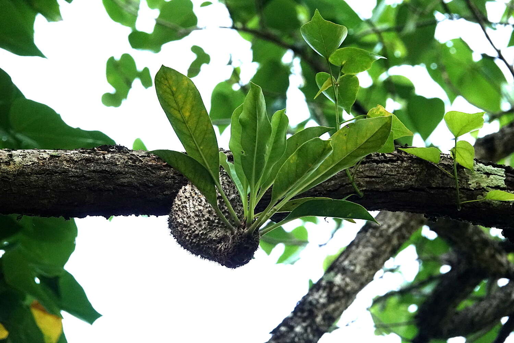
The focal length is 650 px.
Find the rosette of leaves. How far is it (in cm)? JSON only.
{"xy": [253, 170], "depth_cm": 61.8}
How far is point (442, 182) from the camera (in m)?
0.754
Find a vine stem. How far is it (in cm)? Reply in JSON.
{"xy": [455, 174], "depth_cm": 72.2}
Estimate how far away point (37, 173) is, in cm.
69.5
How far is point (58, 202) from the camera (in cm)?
70.5
